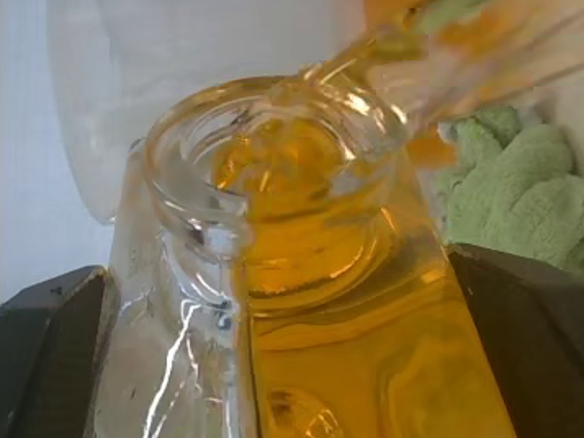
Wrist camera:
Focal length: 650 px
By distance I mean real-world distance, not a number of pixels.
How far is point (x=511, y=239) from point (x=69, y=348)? 234 millimeters
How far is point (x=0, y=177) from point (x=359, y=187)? 758 millimeters
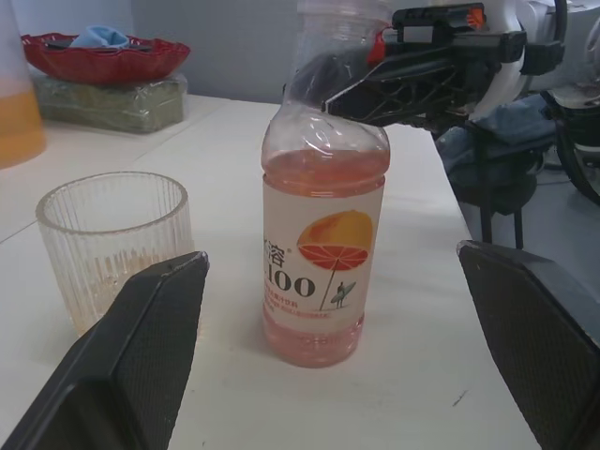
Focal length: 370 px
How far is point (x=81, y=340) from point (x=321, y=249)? 124 millimeters
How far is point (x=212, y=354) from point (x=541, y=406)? 182 millimeters
